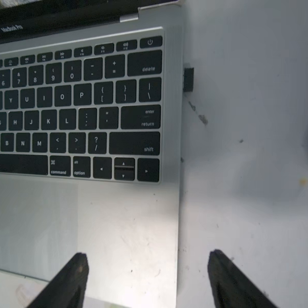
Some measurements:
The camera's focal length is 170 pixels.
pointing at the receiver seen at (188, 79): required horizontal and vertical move 1.3 in to the right, then 3.1 in up
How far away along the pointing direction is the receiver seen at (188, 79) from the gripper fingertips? roughly 3.0 in
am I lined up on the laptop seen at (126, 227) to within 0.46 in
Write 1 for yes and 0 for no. 0
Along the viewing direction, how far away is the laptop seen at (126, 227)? roughly 5.7 in
